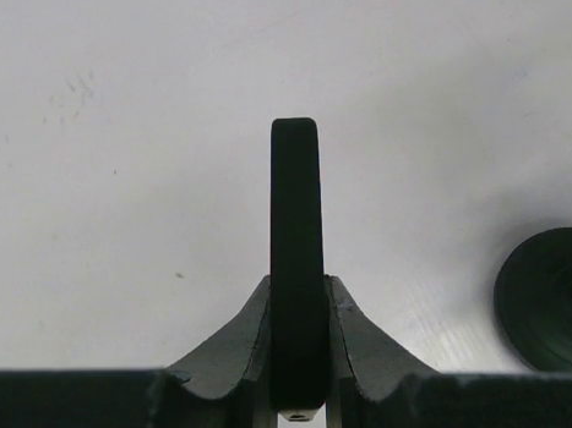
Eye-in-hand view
> Is pixel x=114, y=141 nearer to the camera than pixel x=308, y=404, or the other way round? Reply in plain English.
Looks like pixel x=308, y=404.
> What distance separates pixel x=308, y=404 from pixel x=114, y=141, in centimetres? Reply in plain English.
roughly 36.0 cm
> what's the real distance pixel x=423, y=279 to pixel x=23, y=111
(Unit: centimetres) Reply in plain English.
About 37.1 cm, straight-line.
> pixel x=423, y=279 or pixel x=23, y=111 nearer to camera
Reply in plain English.
Pixel x=423, y=279 is nearer the lens.
